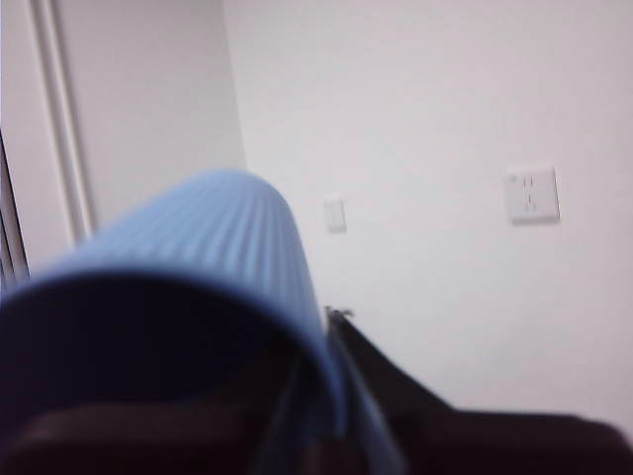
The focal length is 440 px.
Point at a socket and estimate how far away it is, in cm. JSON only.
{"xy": [533, 194], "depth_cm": 74.8}
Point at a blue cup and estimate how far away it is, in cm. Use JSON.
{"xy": [213, 242], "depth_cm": 10.4}
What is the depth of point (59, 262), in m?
0.099
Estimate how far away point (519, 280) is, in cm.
79.4
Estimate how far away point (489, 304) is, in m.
0.848
